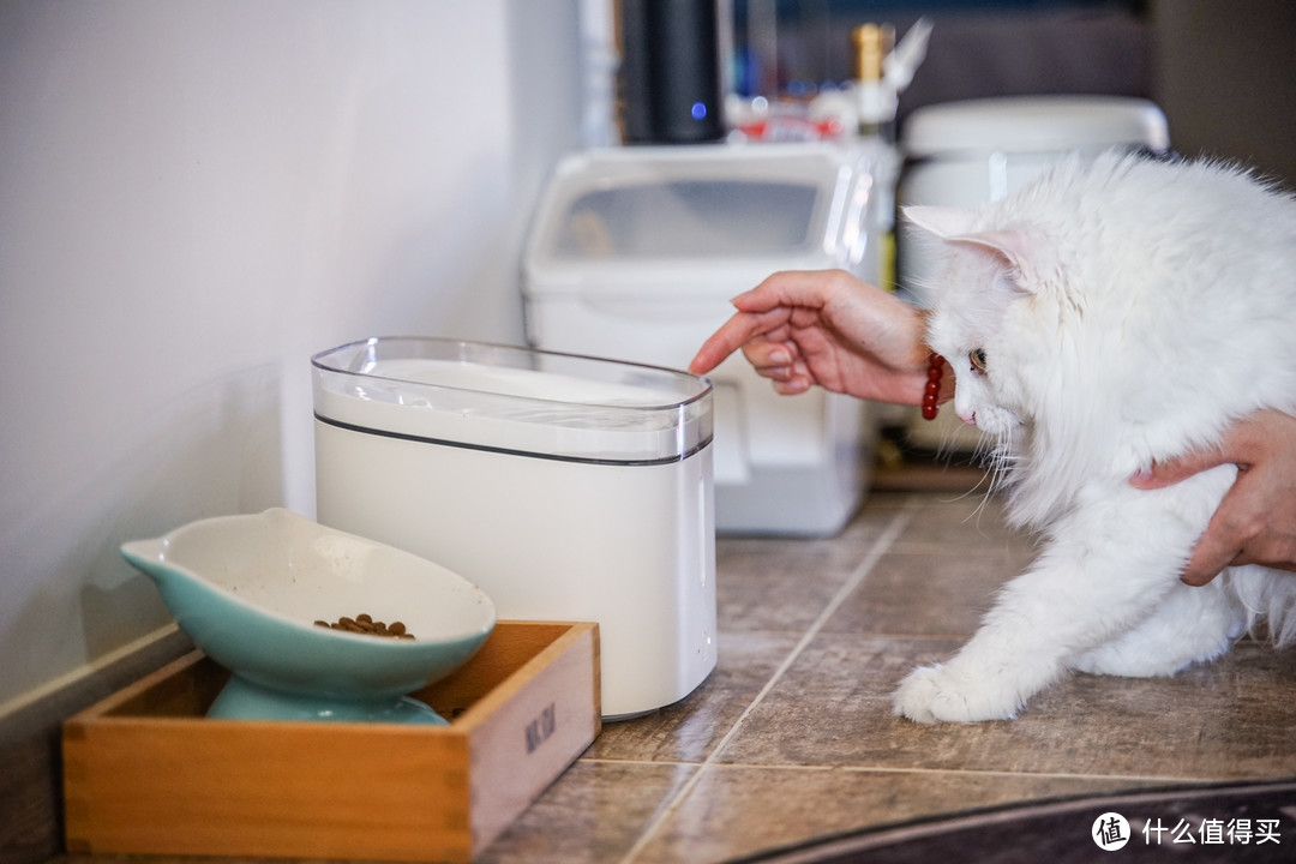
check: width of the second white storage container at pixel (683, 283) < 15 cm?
No.

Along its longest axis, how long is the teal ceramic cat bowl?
Approx. 18 cm.

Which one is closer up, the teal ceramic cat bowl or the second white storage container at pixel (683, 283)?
The teal ceramic cat bowl.

